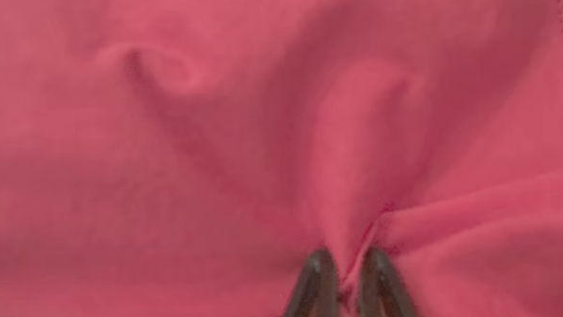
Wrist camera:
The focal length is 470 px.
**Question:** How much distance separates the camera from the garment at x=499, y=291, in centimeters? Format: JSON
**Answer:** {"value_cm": 8.6}

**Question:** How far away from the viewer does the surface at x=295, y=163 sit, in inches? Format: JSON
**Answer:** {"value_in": 4.0}

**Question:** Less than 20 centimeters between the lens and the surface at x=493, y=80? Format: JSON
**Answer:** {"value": true}

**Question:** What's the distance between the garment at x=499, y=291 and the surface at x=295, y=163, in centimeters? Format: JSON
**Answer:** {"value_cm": 5.0}

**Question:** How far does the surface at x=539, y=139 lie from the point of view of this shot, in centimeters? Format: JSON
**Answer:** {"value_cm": 10.4}

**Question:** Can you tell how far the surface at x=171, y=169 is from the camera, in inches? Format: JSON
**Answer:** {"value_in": 3.9}

